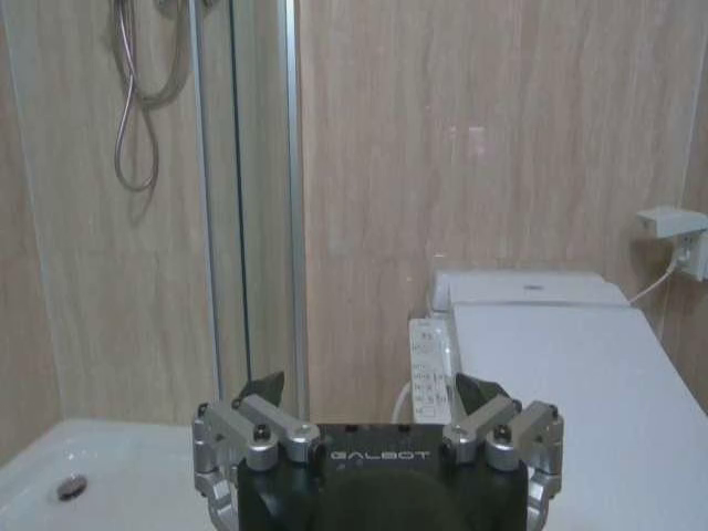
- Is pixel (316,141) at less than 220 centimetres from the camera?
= Yes.
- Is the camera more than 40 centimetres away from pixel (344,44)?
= Yes.
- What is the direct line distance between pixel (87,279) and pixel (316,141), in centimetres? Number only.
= 81.8
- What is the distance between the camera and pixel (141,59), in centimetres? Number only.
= 105.8
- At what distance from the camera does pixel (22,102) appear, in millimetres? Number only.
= 1103
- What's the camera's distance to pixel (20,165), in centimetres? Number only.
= 110.8
